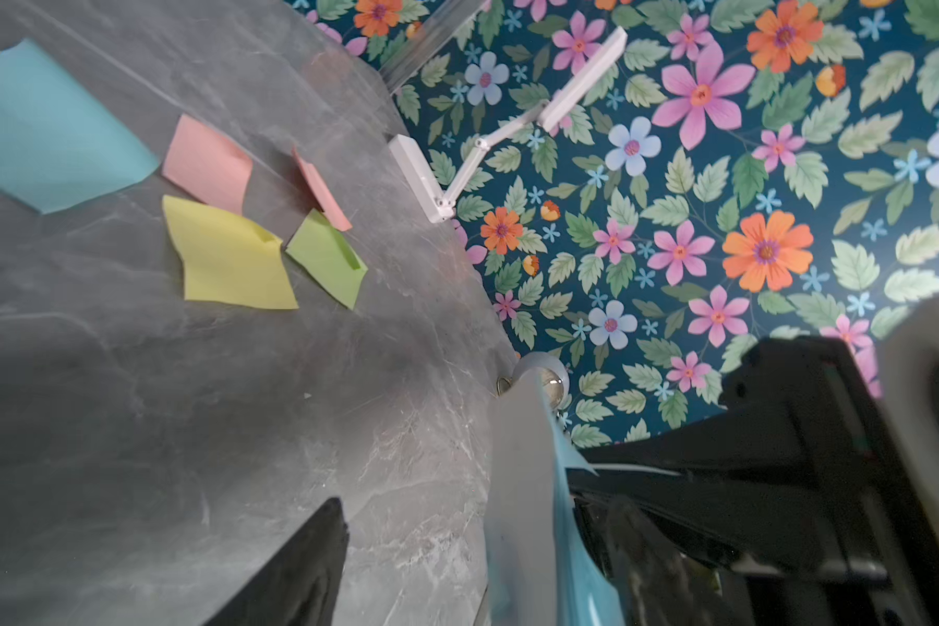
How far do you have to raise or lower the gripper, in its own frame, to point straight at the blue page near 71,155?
Up 7.5 cm
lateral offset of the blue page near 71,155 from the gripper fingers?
Left 22.8 cm
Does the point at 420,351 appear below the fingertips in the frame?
No
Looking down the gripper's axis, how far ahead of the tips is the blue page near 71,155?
14.7 cm
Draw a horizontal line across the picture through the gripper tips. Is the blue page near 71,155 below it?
No
